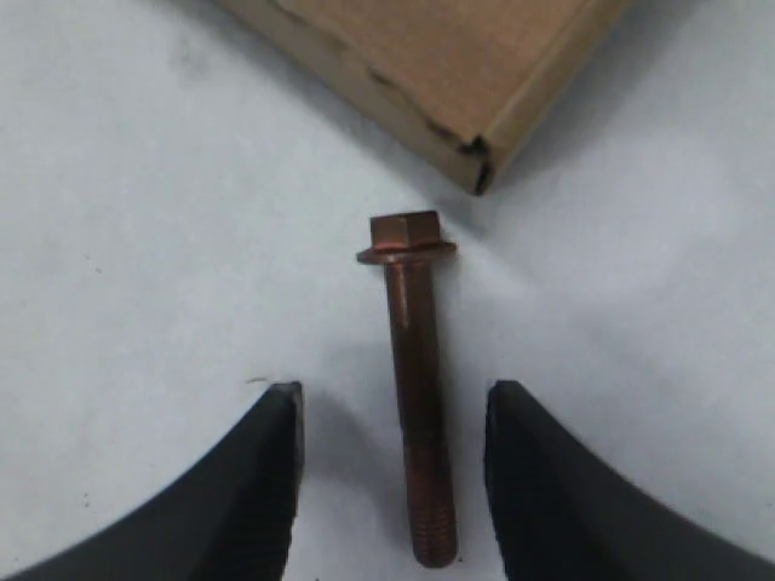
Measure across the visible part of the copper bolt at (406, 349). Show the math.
True size ≈ 6.2 cm
Opposite edges: (406, 213), (407, 506)
Size in the image = √((407 − 406)² + (506 − 213)²) = 293 px
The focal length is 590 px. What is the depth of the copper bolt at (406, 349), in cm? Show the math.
Depth = focal length × true size / size in the image = 590 × 6.2 / 293 = 12.5 cm
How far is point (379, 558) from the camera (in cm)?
13.1
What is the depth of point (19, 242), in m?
0.137
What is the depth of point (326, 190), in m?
0.130
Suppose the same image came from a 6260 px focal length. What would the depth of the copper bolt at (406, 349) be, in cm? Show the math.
Depth = focal length × true size / size in the image = 6260 × 6.2 / 293 = 132.5 cm
